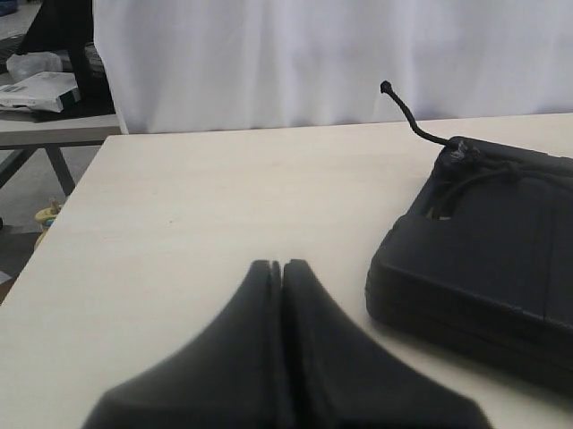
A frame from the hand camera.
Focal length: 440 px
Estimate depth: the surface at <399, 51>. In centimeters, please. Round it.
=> 65
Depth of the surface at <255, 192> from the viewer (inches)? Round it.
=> 21
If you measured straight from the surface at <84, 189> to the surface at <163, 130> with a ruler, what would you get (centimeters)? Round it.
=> 17
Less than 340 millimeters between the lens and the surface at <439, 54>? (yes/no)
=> no
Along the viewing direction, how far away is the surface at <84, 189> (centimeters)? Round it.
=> 55
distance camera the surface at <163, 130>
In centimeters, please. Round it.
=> 69
